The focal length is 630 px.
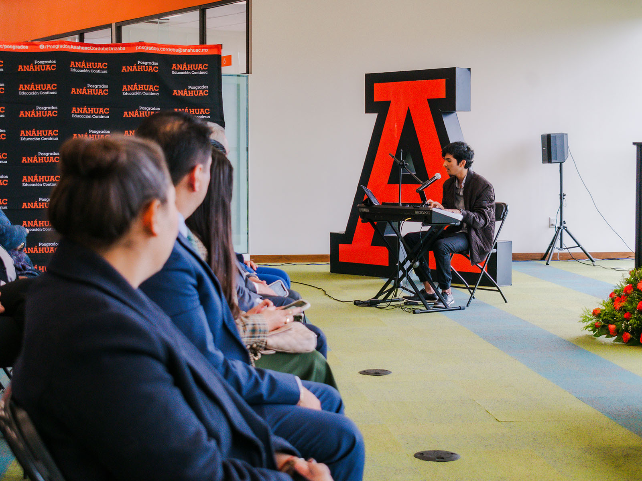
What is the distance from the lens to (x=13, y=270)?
2.91 m

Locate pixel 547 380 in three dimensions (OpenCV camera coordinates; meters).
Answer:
(1.23, 0.76, 3.46)

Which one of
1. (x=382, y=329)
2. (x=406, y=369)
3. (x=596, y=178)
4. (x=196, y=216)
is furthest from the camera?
(x=596, y=178)

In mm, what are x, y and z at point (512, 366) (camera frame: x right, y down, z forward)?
(1117, 738, 3725)

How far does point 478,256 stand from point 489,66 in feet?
12.0

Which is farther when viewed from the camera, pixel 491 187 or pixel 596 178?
pixel 596 178

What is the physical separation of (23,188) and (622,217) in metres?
7.30

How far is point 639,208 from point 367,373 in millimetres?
2094

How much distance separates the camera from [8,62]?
5.49m

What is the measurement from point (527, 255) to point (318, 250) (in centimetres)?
279

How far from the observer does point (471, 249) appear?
18.0 feet

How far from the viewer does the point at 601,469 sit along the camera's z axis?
7.69ft

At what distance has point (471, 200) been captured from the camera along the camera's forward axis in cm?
557

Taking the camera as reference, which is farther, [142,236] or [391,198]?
[391,198]

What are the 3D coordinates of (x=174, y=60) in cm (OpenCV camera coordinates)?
(-132, -162, 566)

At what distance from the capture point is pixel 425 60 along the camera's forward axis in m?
8.10

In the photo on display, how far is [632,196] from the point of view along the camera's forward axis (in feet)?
27.9

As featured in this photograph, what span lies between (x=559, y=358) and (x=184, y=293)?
10.3 feet

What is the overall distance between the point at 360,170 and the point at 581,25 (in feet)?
11.2

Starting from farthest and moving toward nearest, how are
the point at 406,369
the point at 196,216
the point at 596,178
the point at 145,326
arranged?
1. the point at 596,178
2. the point at 406,369
3. the point at 196,216
4. the point at 145,326

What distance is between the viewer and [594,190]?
8.45 meters

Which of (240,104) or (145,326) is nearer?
(145,326)

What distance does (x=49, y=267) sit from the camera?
3.15 feet
